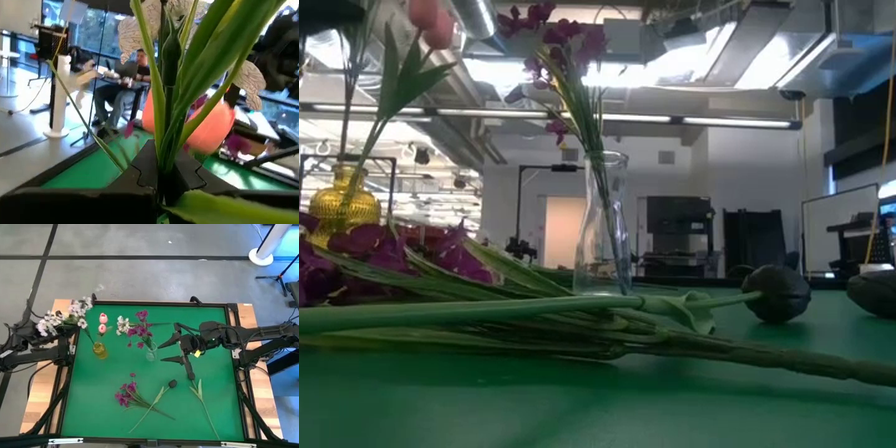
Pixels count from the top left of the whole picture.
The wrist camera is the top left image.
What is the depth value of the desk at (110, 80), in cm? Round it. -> About 230 cm
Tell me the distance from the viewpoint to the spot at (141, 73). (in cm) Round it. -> About 264 cm
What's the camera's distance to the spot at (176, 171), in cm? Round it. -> About 7 cm
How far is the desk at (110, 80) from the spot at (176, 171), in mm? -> About 2311 mm
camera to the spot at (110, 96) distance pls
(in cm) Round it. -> About 281 cm
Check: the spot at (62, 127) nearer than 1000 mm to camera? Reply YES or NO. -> NO
